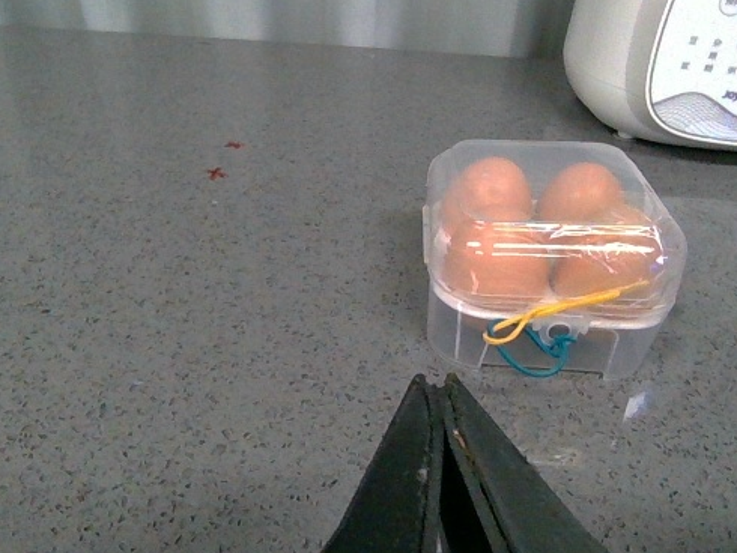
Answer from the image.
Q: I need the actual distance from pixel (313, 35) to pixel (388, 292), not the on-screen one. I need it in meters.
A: 0.477 m
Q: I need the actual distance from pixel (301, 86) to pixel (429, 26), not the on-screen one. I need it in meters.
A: 0.197 m
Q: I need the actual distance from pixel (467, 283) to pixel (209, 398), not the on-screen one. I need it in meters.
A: 0.108 m
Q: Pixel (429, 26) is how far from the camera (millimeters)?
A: 659 mm
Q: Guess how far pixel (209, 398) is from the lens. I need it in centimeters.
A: 23.1 cm
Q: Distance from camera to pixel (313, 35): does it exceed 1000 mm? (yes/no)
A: no
